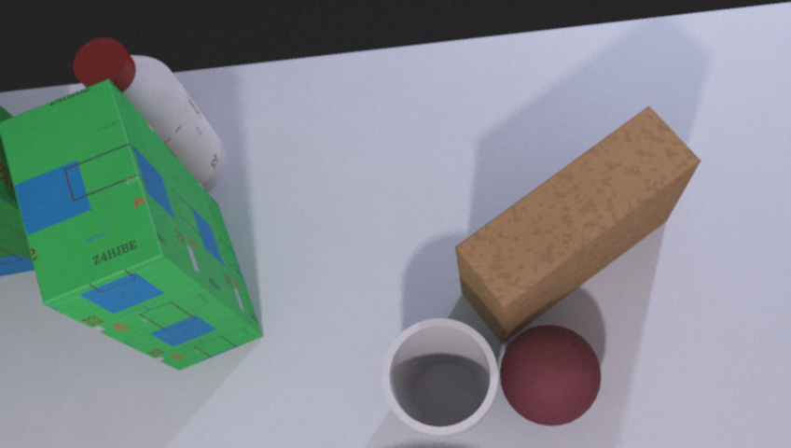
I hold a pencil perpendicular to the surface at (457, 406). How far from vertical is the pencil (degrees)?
0°.
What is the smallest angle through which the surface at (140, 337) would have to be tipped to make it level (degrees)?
90°.
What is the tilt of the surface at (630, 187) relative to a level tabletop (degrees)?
0°.
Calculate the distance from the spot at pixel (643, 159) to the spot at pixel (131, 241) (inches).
10 inches.
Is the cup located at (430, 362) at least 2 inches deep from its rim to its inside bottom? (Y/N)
Y.
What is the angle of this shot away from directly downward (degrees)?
20°.
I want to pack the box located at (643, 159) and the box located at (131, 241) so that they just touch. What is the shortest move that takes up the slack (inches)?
5 inches.
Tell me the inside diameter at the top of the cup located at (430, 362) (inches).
2 inches.
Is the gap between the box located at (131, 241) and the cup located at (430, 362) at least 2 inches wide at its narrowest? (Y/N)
Y.
